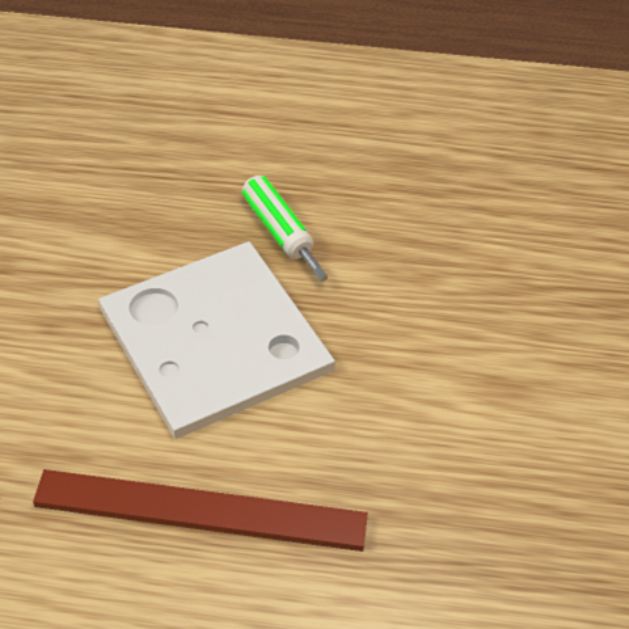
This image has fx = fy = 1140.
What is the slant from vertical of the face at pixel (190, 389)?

90°

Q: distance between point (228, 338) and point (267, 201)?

5.0 inches

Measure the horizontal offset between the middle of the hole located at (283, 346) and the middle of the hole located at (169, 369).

3.2 inches

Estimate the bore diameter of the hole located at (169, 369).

0.5 inches

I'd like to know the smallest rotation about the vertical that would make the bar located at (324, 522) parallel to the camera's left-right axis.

8°

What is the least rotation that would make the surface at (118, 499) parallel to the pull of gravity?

90°

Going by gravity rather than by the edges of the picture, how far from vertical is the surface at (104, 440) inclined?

90°

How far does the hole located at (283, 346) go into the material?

0.4 inches

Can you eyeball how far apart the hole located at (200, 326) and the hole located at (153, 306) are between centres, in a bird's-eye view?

1.5 inches

